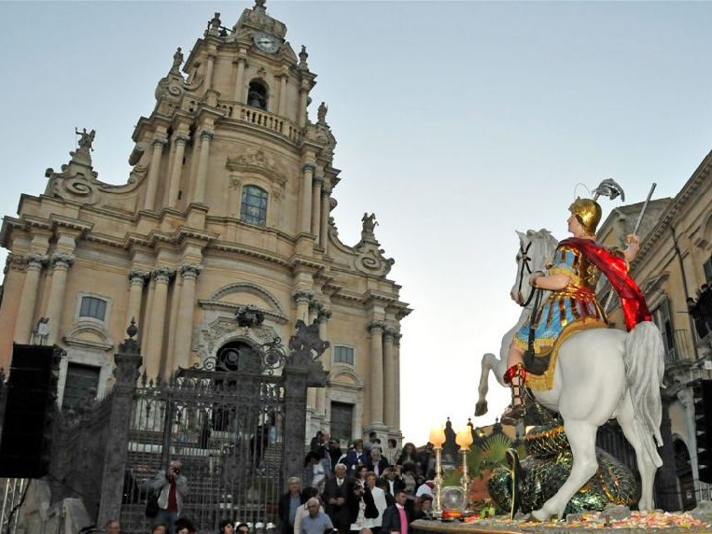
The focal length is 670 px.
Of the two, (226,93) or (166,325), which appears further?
(226,93)

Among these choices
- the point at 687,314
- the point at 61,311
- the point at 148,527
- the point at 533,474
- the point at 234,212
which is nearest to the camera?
the point at 533,474

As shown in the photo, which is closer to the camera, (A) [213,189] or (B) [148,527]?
(B) [148,527]

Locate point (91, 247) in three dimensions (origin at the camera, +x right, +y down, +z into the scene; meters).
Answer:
(-10.04, -0.73, 25.24)

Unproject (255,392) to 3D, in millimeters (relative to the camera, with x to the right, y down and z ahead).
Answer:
(-1750, 2178, 11547)

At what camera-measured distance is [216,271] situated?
2592 cm

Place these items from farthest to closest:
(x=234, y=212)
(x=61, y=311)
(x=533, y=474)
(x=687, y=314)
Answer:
(x=234, y=212)
(x=61, y=311)
(x=687, y=314)
(x=533, y=474)

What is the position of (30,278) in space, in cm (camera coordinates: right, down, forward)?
(-1152, 41, 2346)

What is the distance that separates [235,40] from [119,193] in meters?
9.46

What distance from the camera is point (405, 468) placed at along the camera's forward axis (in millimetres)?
12212

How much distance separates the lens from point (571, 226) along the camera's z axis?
6.37m

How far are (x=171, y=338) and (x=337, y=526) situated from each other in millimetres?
15999

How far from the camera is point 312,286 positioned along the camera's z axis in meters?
27.6

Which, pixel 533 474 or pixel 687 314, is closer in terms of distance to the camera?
pixel 533 474

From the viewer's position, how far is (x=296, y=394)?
11507 mm

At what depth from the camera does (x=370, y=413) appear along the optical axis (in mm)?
29007

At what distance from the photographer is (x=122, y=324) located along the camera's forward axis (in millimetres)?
24811

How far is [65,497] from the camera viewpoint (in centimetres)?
1286

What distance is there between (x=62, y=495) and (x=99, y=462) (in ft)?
9.19

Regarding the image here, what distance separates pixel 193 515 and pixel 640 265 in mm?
18524

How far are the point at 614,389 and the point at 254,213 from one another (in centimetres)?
2425

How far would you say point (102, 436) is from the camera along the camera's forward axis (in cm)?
1127

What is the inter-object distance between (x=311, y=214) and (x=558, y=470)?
25.2m
